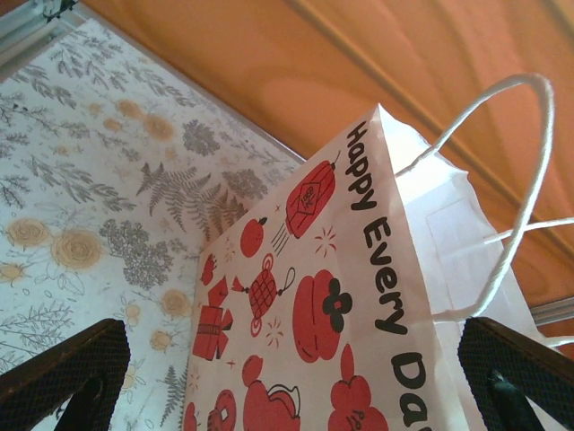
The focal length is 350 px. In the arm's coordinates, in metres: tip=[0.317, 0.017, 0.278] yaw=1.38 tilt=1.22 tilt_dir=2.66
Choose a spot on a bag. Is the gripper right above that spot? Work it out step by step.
Bag: at (341, 305)
Where the gripper would land: (79, 428)
Gap right in the picture ≈ 0.080 m
Gap up in the picture ≈ 0.050 m
Picture right, in the arm's axes = (cos(yaw), sin(yaw)) = (cos(1.38), sin(1.38)) = (0.190, 0.982)
Picture up, in the arm's axes = (-sin(yaw), cos(yaw)) = (-0.982, 0.190)
Move = gap right * picture right + gap up * picture up = 0.080 * (0.190, 0.982) + 0.050 * (-0.982, 0.190) = (-0.034, 0.088) m
New position = tip + move = (0.317, 0.017) + (-0.034, 0.088) = (0.283, 0.105) m
Length of the move = sqrt((-0.034)^2 + 0.088^2) = 0.094 m
Lined up (within 0.02 m)? 0.094 >= 0.02, so no
